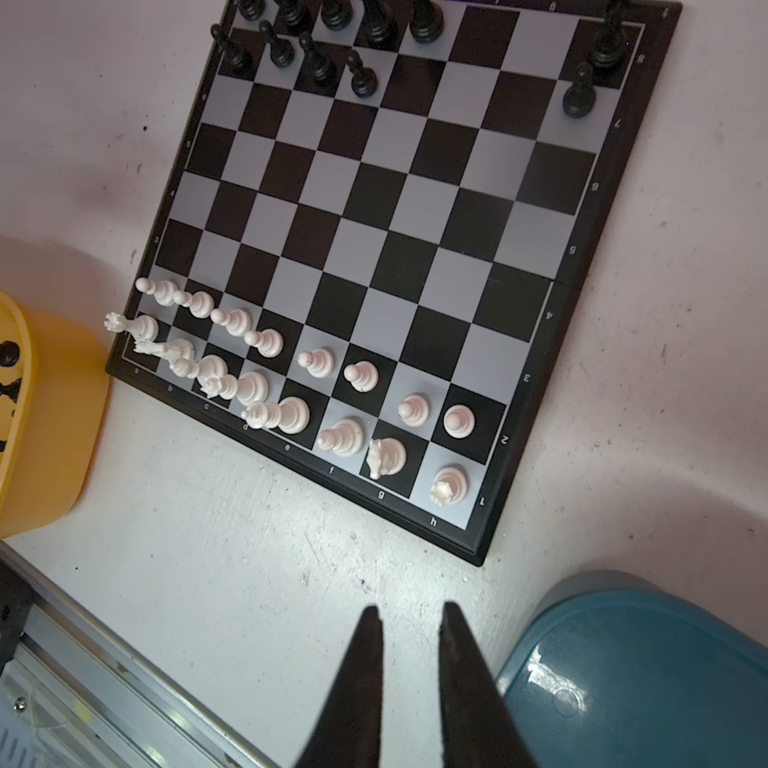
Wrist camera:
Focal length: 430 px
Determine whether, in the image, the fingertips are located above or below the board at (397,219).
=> below
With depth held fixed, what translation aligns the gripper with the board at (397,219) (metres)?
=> 0.001 meters left, 0.055 meters up
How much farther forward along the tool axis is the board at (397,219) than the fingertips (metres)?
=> approximately 0.199 meters
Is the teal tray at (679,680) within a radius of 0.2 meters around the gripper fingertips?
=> yes
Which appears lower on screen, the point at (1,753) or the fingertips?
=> the point at (1,753)
